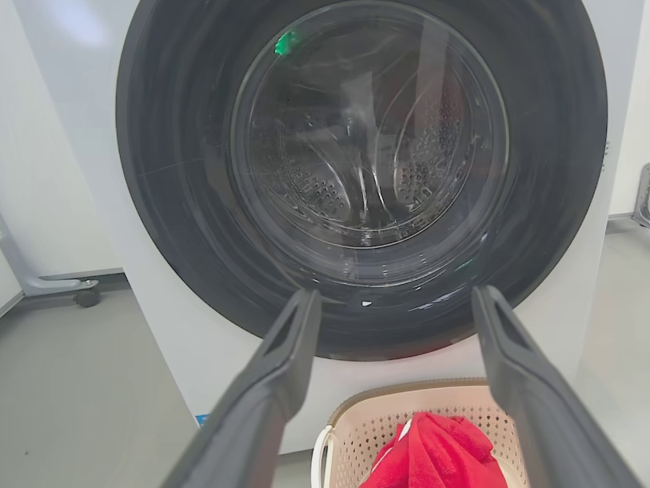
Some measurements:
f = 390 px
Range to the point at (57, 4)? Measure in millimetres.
Approximately 376 mm.
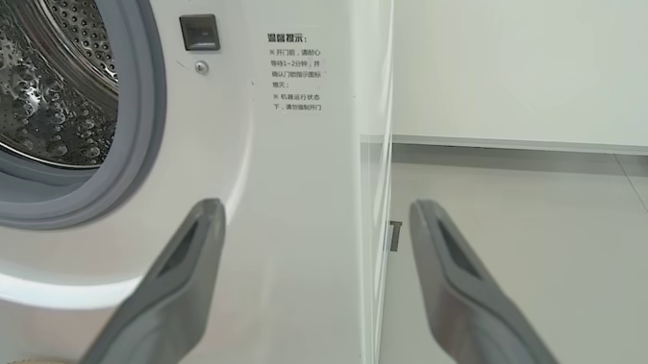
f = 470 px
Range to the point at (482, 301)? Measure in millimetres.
Approximately 84 mm.
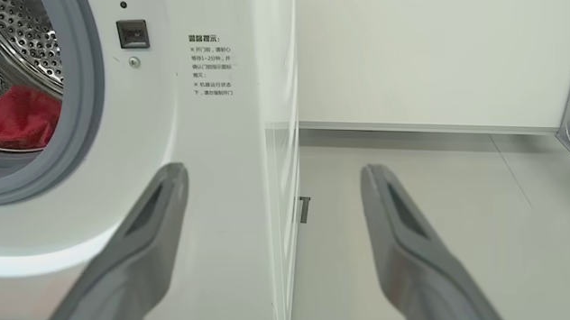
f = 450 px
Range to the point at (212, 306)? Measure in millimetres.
Approximately 443 mm.
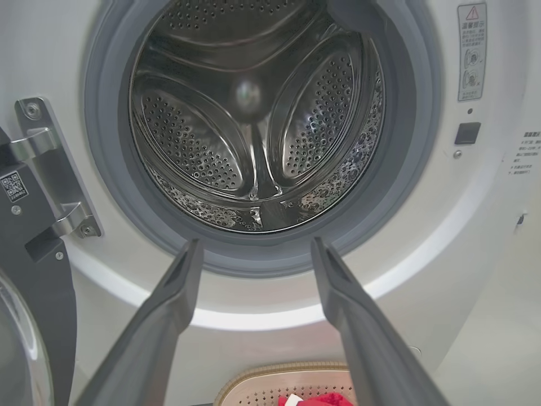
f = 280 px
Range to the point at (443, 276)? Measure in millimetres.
Approximately 379 mm.
